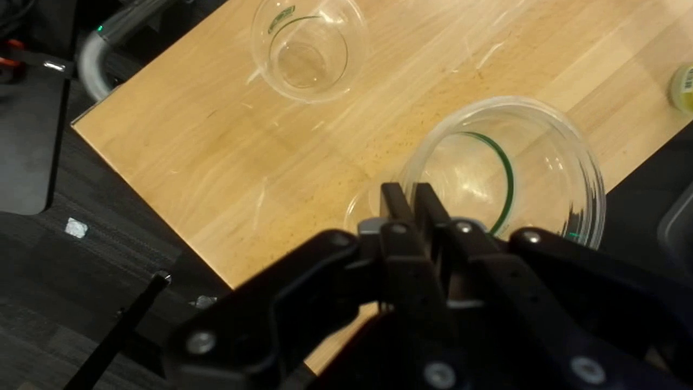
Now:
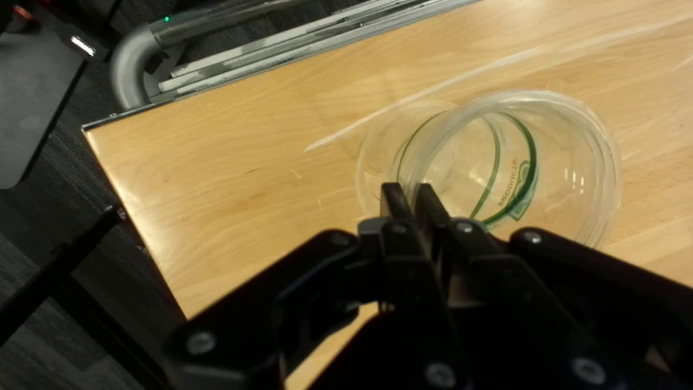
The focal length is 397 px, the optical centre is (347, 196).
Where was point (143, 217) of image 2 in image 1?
[139, 182]
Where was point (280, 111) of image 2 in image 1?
[215, 60]
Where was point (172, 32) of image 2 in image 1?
[115, 31]
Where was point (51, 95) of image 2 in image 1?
[46, 121]
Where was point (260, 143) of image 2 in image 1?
[209, 91]
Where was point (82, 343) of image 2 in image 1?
out of view
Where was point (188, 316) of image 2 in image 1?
[205, 259]
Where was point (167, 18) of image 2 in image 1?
[106, 21]
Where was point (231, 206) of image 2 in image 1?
[206, 150]
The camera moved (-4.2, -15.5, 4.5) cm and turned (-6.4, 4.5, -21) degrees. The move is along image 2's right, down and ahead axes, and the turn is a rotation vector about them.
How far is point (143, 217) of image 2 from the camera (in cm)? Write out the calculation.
Same point in image 1: (139, 182)
Lens distortion: small
Without the rotation = (139, 182) rotated by (6.4, -4.5, 21) degrees = (122, 52)
Disparity in y = 52 - 217 = -165 px
Pixels from centre = 52 - 196 = -144 px
Depth = (focal length * move down - pixels from centre * move ahead) / disparity = (397 * (-15.5) - (-144) * 4.5) / (-165) = (-6153.5 - (-648)) / (-165) = -5505.5 / (-165) = 33.4 cm
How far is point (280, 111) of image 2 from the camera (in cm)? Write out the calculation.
Same point in image 1: (215, 60)
Lens distortion: small
Without the rotation = (215, 60) rotated by (6.4, -4.5, 21) degrees = (243, -43)
Disparity in y = -43 - 111 = -154 px
Pixels from centre = -43 - 196 = -239 px
Depth = (focal length * move down - pixels from centre * move ahead) / disparity = (397 * (-15.5) - (-239) * 4.5) / (-154) = (-6153.5 - (-1075.5)) / (-154) = -5078 / (-154) = 33.0 cm
